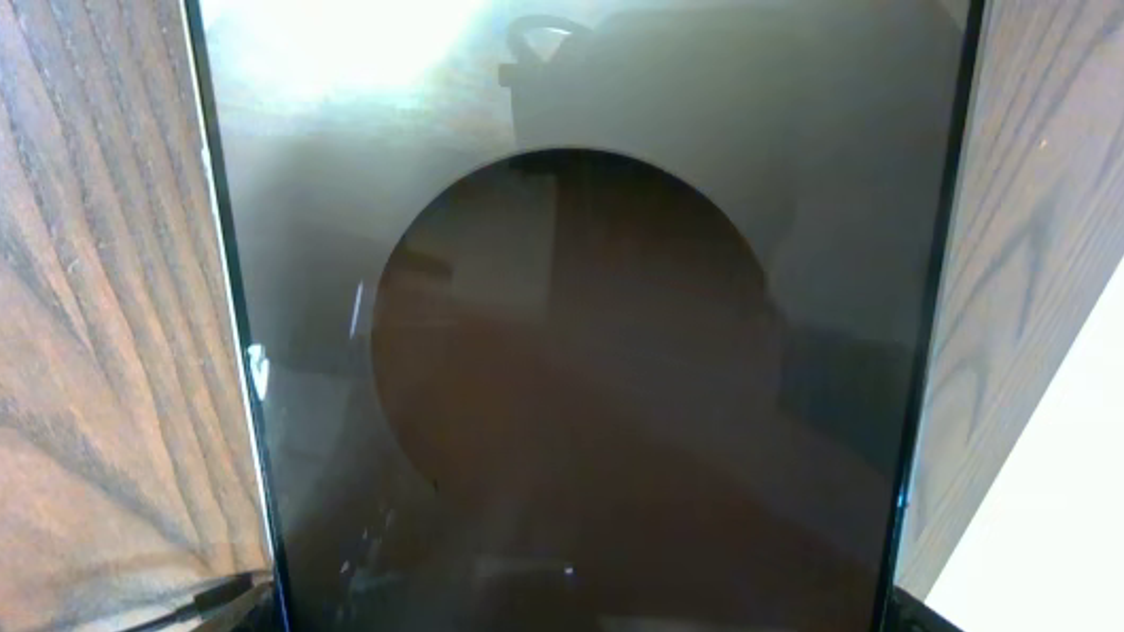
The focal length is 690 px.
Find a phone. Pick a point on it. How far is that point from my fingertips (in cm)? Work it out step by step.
Where the fingertips would meet: at (592, 626), depth ≈ 9.5 cm
Phone: at (586, 204), depth ≈ 7.1 cm
Forward = object depth - fingertip depth = 7.1 - 9.5 = -2.4 cm
Right of the fingertips ≈ 0.0 cm
Down from the fingertips ≈ -5.2 cm
Distance = sqrt(forward^2 + right^2 + down^2) = sqrt((-2.4)^2 + 0.0^2 + (-5.2)^2) = 5.7 cm
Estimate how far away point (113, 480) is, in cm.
24.5
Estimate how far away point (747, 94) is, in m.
0.067
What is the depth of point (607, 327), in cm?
7.5
